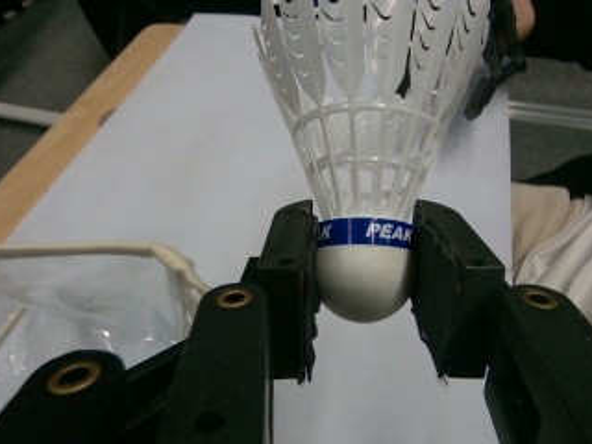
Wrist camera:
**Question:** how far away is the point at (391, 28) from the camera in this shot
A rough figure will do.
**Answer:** roughly 8 centimeters

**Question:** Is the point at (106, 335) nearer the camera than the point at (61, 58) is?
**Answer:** yes

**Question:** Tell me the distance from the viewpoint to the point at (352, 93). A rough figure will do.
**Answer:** roughly 8 centimeters

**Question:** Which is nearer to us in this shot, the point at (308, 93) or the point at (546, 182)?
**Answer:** the point at (308, 93)

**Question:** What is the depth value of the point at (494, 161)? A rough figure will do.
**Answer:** roughly 42 centimeters

